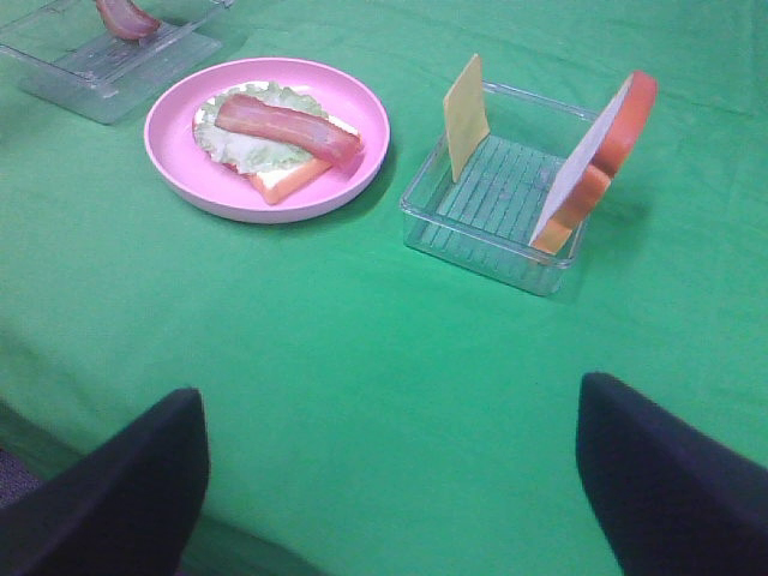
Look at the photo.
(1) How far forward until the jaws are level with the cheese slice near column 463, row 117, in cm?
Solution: 42.5
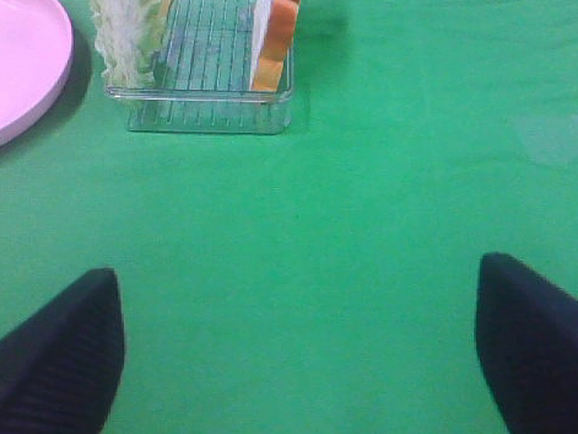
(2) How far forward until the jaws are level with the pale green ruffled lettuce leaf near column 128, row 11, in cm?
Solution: 36.3
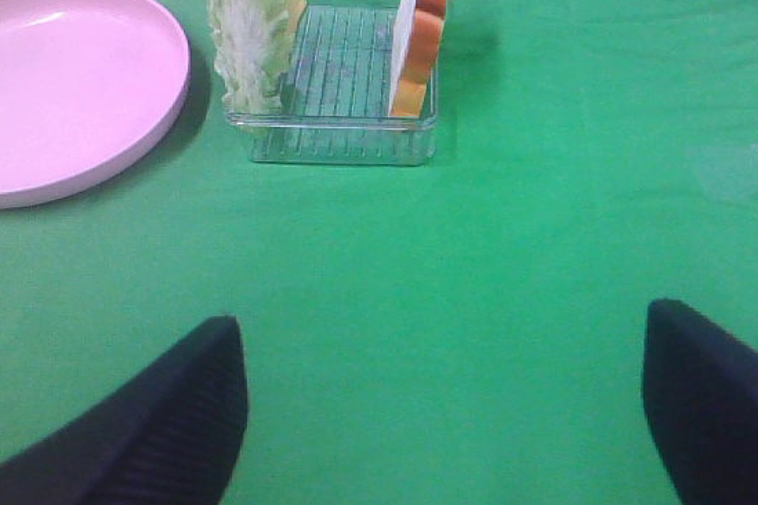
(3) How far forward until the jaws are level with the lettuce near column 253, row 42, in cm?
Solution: 35.9
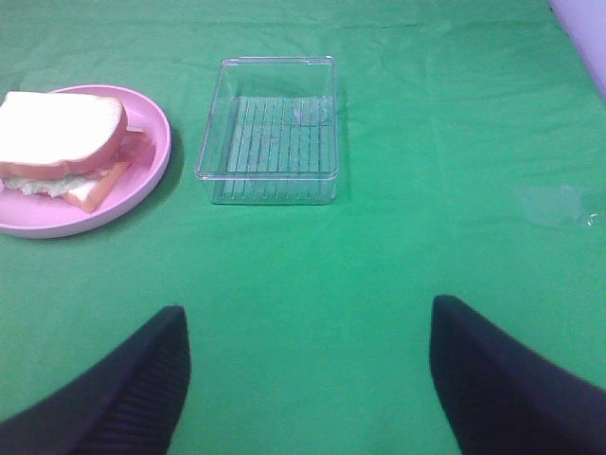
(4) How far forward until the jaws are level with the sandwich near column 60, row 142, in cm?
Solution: 34.4
